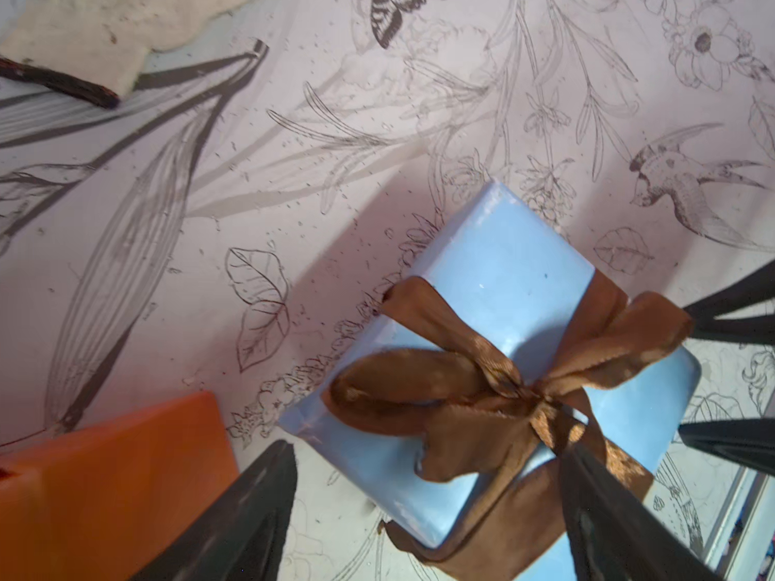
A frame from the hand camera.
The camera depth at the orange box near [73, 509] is 9 centimeters.
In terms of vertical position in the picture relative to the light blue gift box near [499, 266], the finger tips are further down.
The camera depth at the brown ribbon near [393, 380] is 12 centimeters.
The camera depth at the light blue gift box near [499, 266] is 15 centimeters.
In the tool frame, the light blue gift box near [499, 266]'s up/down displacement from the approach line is 2 centimeters up.
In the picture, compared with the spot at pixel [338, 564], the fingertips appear higher.
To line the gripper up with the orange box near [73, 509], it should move 9 centimeters to the left and 1 centimeter down.
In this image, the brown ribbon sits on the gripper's left.
